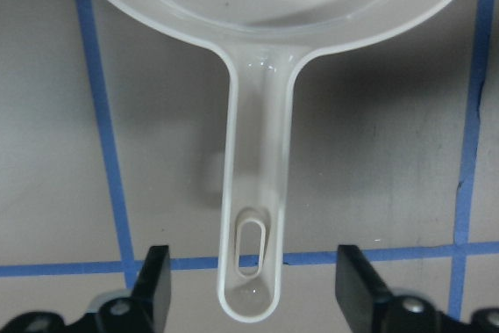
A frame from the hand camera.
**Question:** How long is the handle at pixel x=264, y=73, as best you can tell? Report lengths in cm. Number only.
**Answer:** 13.2

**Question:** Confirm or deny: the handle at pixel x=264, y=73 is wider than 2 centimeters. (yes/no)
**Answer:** Yes

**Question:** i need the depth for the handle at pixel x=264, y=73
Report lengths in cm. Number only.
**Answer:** 20.1

